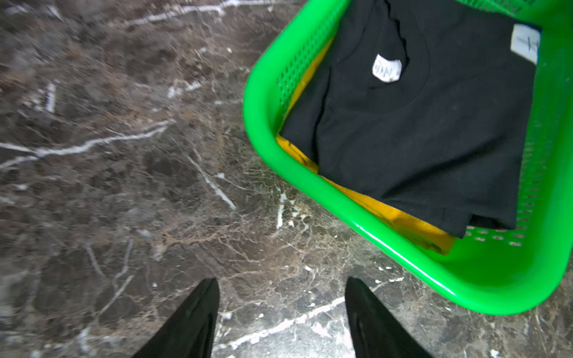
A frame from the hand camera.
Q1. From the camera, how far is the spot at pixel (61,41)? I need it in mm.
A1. 277

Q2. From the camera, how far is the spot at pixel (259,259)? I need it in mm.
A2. 222

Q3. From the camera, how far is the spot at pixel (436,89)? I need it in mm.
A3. 213

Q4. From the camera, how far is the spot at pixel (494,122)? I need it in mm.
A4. 203

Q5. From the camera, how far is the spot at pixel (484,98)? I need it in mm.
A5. 210

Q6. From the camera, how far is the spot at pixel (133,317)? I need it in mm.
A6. 201

